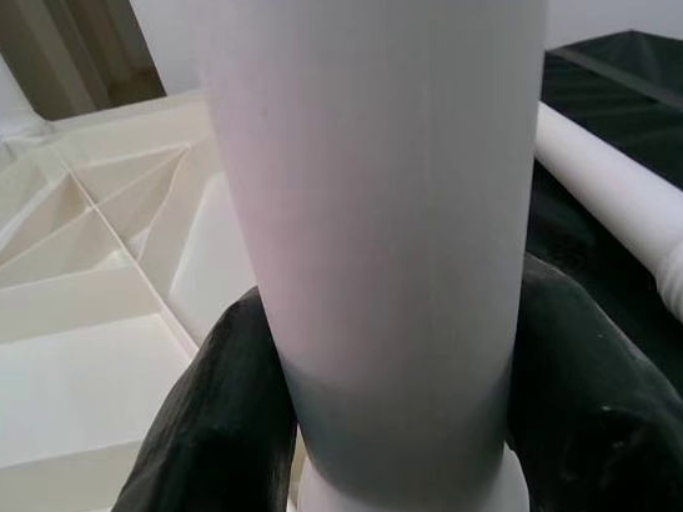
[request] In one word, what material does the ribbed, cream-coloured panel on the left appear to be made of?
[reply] Plastic
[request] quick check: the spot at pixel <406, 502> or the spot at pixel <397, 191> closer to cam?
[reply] The spot at pixel <397, 191>
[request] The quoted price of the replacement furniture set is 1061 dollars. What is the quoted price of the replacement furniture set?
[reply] The quoted price is 1061 dollars.
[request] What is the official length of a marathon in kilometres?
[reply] A marathon is officially 42.195 kilometres long.
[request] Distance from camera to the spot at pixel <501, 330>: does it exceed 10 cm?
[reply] Nope
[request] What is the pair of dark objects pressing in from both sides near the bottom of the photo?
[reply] They appear to be the black fingers of a gripper.
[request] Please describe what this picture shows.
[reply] A close-up view shows a smooth white cylindrical piece between two black gripper fingers, with a ribbed off-white panel on the left and another white cylindrical piece lying on a black surface on the right.
